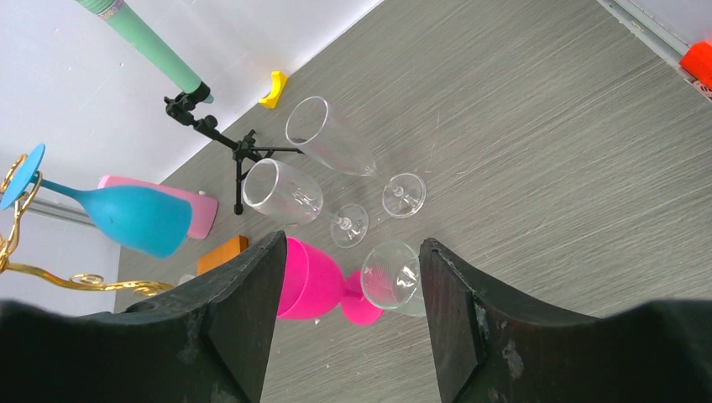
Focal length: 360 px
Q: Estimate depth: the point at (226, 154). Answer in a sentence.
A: The distance from the camera to the point at (226, 154) is 81.0 cm.
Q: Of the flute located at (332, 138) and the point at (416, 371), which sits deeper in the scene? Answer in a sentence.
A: Comparing the point at (416, 371) and the flute located at (332, 138), the more distant object is the point at (416, 371).
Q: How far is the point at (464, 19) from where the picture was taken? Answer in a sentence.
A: Relative to the camera, the point at (464, 19) sits at a depth of 55.7 cm.
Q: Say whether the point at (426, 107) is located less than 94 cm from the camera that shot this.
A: yes
